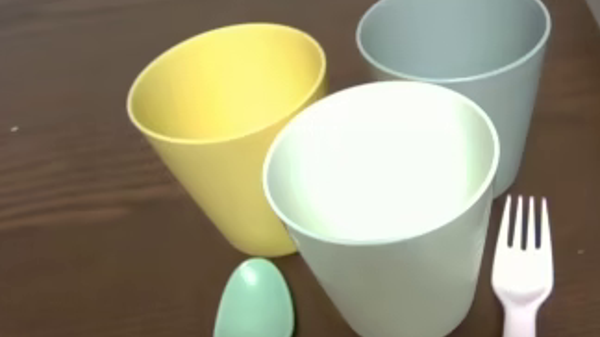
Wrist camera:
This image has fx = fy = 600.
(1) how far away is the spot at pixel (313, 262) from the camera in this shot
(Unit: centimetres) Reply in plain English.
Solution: Estimated at 19.5cm.
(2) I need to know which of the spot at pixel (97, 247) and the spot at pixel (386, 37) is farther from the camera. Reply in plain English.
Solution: The spot at pixel (97, 247) is the more distant one.
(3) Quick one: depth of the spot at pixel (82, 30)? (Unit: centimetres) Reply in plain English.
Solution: Estimated at 49.2cm.
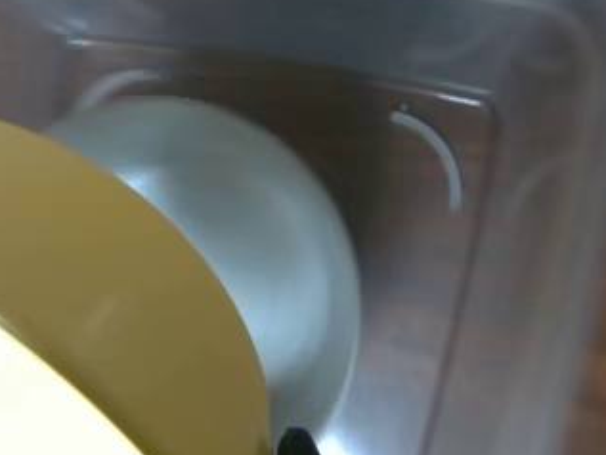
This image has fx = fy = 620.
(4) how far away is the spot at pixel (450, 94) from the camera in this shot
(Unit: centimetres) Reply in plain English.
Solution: Estimated at 21.5cm.
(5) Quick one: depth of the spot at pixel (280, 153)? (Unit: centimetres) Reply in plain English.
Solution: Estimated at 22.3cm.
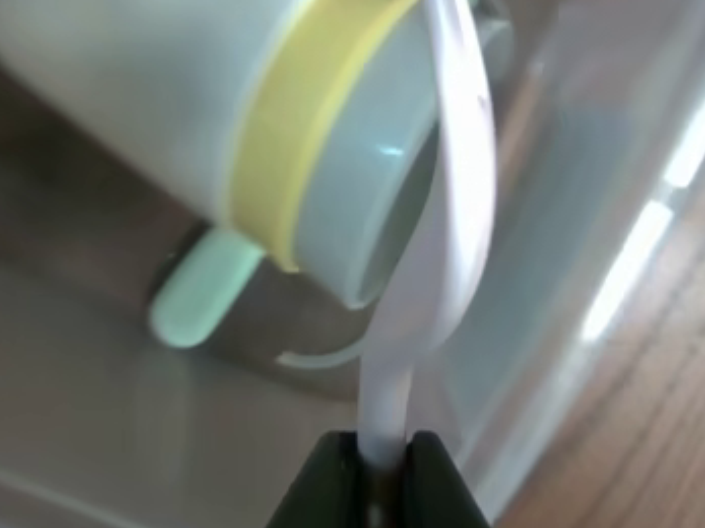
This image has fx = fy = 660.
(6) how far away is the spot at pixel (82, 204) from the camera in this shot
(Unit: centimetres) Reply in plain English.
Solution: Estimated at 22.7cm.
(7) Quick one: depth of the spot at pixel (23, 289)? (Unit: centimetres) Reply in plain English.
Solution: Estimated at 23.7cm.
